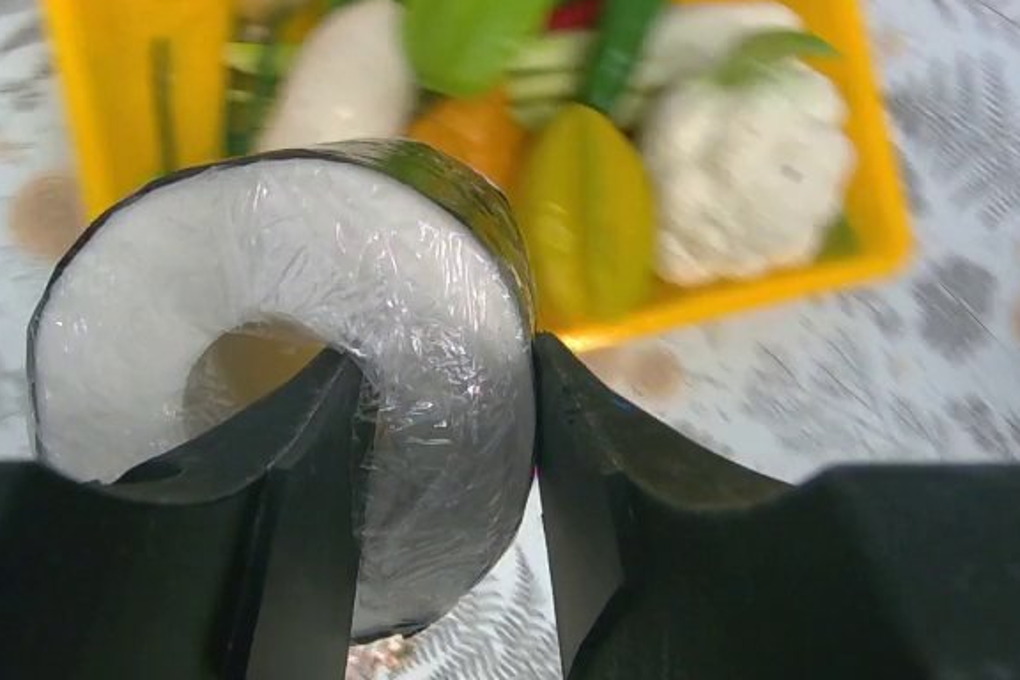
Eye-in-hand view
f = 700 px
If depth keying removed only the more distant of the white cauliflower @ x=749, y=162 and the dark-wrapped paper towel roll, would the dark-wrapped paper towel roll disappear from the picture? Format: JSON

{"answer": "no"}

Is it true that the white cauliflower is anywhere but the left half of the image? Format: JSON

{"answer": "yes"}

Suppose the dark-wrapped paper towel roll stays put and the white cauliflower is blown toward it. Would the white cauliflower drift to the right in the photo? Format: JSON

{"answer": "no"}

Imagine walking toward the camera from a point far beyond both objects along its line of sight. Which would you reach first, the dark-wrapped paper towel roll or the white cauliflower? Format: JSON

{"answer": "the white cauliflower"}

